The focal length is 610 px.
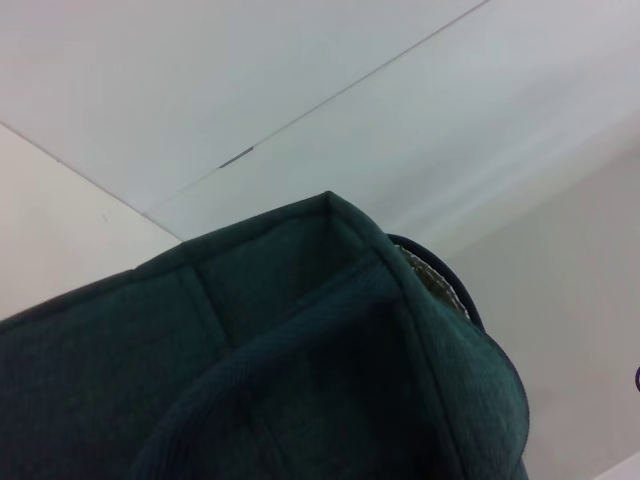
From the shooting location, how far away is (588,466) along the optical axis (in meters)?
1.555

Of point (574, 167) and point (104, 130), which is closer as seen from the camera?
point (104, 130)

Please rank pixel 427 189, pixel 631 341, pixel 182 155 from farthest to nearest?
pixel 631 341 > pixel 427 189 > pixel 182 155

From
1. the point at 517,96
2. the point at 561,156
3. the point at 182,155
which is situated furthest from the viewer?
the point at 561,156

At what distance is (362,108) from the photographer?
69.5 cm

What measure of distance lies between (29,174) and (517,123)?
30.16 inches

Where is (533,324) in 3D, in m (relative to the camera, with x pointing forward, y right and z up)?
(1.605, 0.575, -0.214)

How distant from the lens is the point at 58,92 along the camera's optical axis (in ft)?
1.508

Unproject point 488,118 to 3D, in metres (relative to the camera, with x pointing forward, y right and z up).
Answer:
(0.906, 0.258, 0.184)

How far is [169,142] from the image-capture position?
1.894 ft

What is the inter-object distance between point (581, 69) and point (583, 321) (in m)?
0.868

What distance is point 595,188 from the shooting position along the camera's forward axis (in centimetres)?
164.3

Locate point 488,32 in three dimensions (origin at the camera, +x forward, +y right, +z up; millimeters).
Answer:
(689, 196, 236)

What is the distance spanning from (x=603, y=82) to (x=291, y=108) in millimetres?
667

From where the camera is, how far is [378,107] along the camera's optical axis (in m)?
0.711

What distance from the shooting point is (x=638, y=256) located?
1.609 m

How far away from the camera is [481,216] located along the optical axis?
141.2cm

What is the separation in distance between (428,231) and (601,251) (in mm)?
614

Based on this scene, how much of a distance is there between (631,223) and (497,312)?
0.424 metres

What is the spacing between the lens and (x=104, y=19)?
0.422 m

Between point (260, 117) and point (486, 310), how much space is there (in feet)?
3.840

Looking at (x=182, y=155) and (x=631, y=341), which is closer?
(x=182, y=155)

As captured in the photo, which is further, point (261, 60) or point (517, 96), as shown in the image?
point (517, 96)
